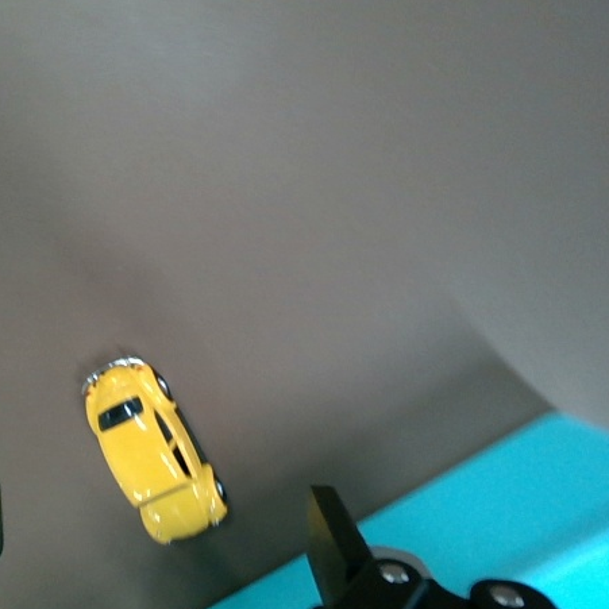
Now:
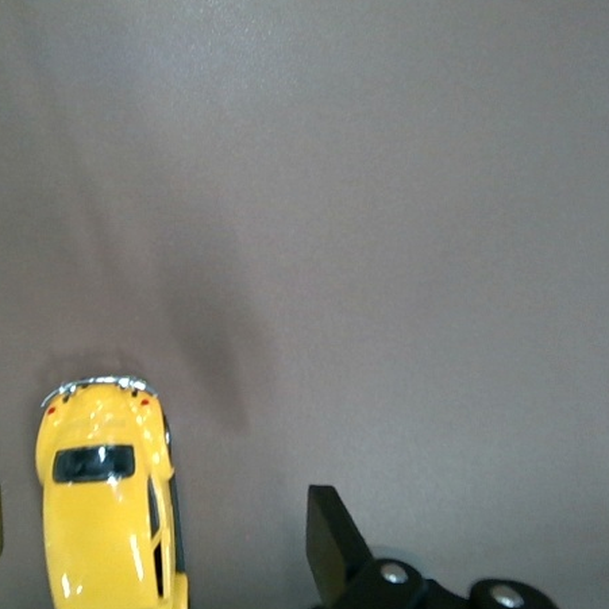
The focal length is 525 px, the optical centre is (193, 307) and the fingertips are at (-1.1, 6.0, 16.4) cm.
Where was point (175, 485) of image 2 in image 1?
[180, 410]
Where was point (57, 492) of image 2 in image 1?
[105, 437]
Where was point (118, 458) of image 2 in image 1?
[134, 406]
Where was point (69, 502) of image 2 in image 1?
[114, 440]
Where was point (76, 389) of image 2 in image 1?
[98, 376]
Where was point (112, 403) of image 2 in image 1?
[121, 376]
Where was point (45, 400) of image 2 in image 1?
[83, 389]
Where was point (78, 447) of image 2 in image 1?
[109, 408]
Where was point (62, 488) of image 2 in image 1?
[107, 433]
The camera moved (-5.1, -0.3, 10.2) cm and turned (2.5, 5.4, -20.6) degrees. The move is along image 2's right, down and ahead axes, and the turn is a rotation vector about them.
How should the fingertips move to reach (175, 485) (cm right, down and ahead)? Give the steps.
Match in image 1: (180, 410)
Lens distortion: small
Without the rotation = (180, 410) rotated by (-2.5, -5.4, 20.6) degrees = (91, 414)
Shift in x = 91 − 175 = -84 px
Pixels from centre = 91 − 193 = -102 px
Depth = (focal length × move right − pixels from centre × move ahead) / shift = (525 × (-5.1) − (-102) × 10.2) / (-84) = (-2677.5 − (-1040.4)) / (-84) = -1637.1 / (-84) = 19.5 cm
Right of the camera = (x − centre x) × depth / focal length = (175 − 193) × 19.5 / 525 = -0.7 cm
Down from the camera = (y − centre y) × depth / focal length = (485 − 307) × 19.5 / 525 = 6.6 cm
Offset = (right, down, depth) − fingertips = (-0.7, 6.6, 19.5) − (-1.1, 6.0, 16.4) = (0.4, 0.6, 3.1) cm
Between the fingers? no
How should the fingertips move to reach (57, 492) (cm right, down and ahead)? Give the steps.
Match in image 1: (105, 437)
Lens distortion: small
Without the rotation = (105, 437) rotated by (-2.5, -5.4, 20.6) degrees = (7, 415)
Shift in y = 415 − 492 = -77 px
Pixels from centre = 415 − 307 = 108 px
Depth = (focal length × move down − pixels from centre × move ahead) / shift = (525 × (-0.3) − 108 × 10.2) / (-77) = (-157.5 − 1101.6) / (-77) = -1259.1 / (-77) = 16.4 cm
Right of the camera = (x − centre x) × depth / focal length = (57 − 193) × 16.4 / 525 = -4.2 cm
Down from the camera = (y − centre y) × depth / focal length = (492 − 307) × 16.4 / 525 = 5.8 cm
Offset = (right, down, depth) − fingertips = (-4.2, 5.8, 16.4) − (-1.1, 6.0, 16.4) = (-3.1, -0.2, 0.0) cm
Between the fingers? maybe
